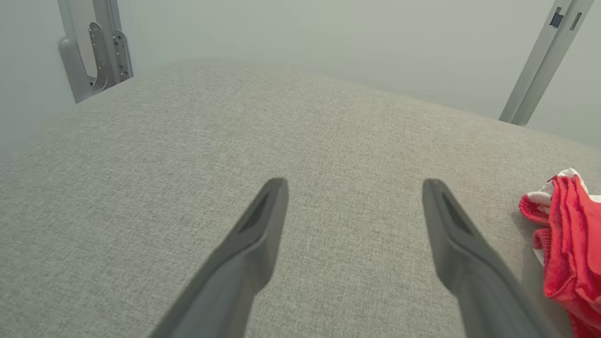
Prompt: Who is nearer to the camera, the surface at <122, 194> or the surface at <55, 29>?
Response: surface at <122, 194>

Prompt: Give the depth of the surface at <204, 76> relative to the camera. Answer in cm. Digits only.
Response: 44.2

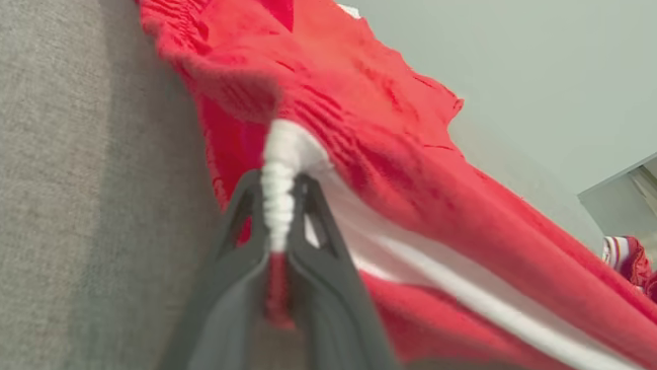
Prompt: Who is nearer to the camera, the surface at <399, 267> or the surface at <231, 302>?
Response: surface at <231, 302>

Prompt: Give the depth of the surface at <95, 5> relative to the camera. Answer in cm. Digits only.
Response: 17.2

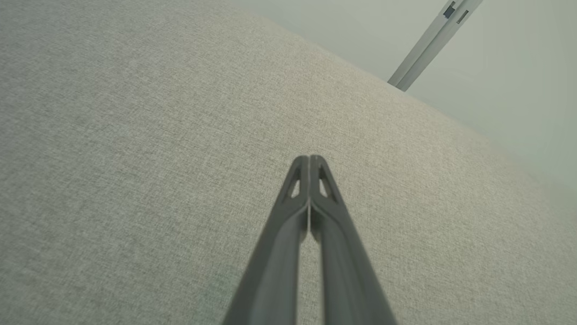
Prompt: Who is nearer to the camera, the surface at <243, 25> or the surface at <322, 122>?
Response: surface at <322, 122>

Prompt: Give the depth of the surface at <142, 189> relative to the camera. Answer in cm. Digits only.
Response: 16.7

